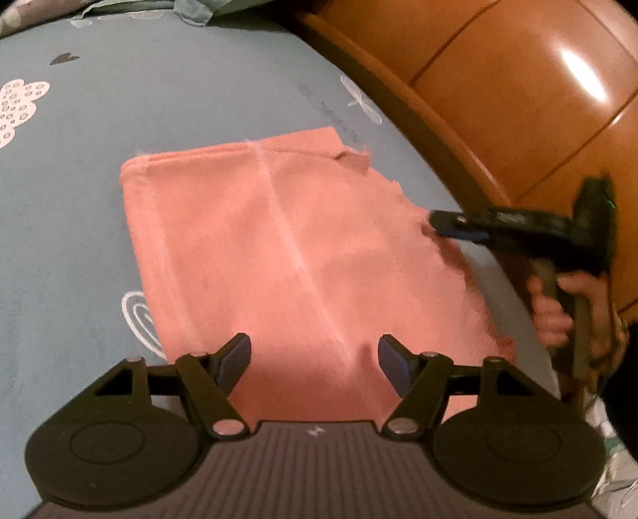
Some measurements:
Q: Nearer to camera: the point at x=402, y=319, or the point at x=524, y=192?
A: the point at x=402, y=319
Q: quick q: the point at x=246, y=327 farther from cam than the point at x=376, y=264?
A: no
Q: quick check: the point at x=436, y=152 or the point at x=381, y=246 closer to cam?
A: the point at x=381, y=246
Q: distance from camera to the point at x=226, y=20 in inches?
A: about 14.3 inches
